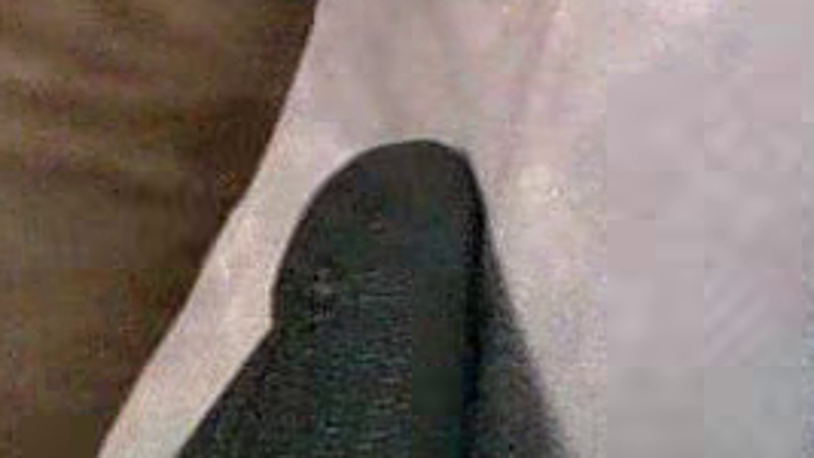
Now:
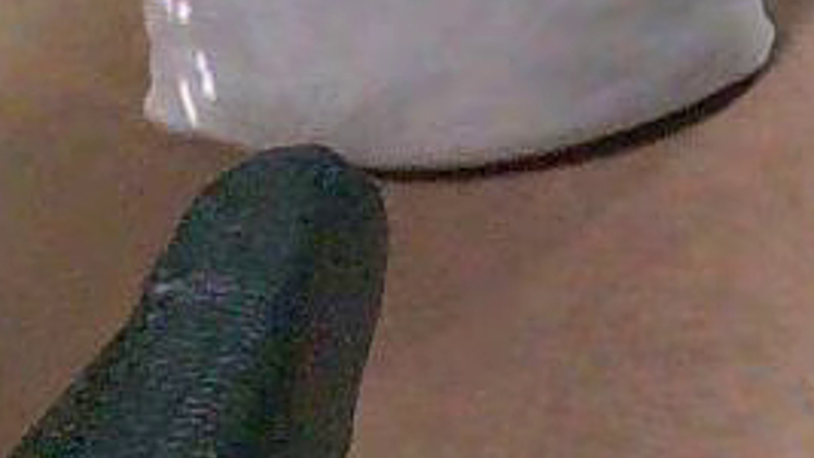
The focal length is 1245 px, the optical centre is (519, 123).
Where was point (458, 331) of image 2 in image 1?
out of view
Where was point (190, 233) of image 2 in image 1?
on the gripper
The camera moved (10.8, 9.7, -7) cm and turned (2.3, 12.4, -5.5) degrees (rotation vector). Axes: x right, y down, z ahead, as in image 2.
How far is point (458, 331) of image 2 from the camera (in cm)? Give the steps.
Match in image 1: out of view, so can't triangulate
Depth ≈ 50.6 cm
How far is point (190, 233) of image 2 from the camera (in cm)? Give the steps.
Match in image 1: it moves with the camera, so can't triangulate
Depth ≈ 8.6 cm
